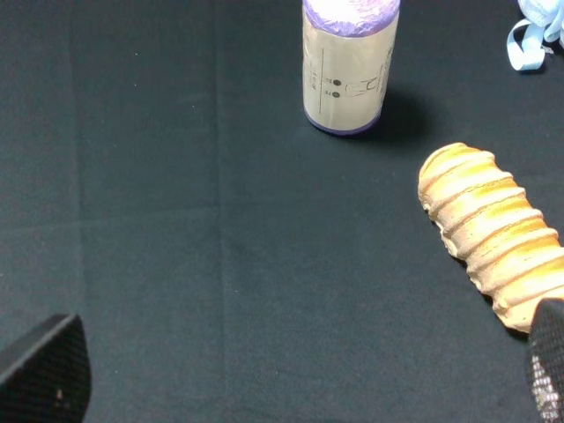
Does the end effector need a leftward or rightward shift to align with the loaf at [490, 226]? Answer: right
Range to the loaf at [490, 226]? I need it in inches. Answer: 13.7
